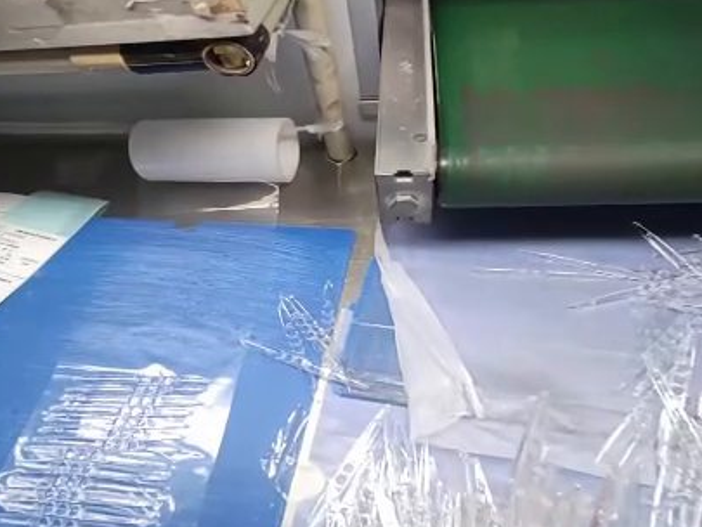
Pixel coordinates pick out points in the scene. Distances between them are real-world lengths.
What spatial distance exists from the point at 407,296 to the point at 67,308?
1.050 feet

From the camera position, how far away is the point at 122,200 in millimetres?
598

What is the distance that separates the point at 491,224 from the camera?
0.51 m

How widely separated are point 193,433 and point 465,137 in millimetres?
358

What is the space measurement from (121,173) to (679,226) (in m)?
0.56

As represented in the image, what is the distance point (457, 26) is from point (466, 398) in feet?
1.34

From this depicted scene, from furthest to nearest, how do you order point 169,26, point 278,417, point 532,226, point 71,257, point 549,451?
point 71,257 > point 532,226 > point 278,417 > point 549,451 > point 169,26

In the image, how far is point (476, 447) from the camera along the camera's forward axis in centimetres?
38.8

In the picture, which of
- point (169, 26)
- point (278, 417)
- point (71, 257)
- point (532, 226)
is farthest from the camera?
point (71, 257)

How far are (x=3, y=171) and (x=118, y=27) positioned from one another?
471 mm

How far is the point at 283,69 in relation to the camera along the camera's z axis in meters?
0.54

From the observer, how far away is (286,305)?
0.48 metres

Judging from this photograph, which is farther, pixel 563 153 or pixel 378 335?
pixel 378 335

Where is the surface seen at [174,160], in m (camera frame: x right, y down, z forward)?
(-0.182, -0.140, 0.543)

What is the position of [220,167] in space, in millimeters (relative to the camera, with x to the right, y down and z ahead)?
(-132, -130, 538)

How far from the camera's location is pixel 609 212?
19.62 inches

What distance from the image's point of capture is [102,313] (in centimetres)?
49.7

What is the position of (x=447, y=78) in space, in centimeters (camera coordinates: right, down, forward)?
(7.7, -19.6, 43.1)

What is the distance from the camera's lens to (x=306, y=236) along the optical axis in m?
0.53

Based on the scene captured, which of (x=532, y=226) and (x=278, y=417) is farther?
(x=532, y=226)

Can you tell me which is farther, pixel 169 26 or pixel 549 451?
pixel 549 451

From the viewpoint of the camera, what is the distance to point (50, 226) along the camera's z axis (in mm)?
587

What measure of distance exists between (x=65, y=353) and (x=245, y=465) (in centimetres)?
21.0
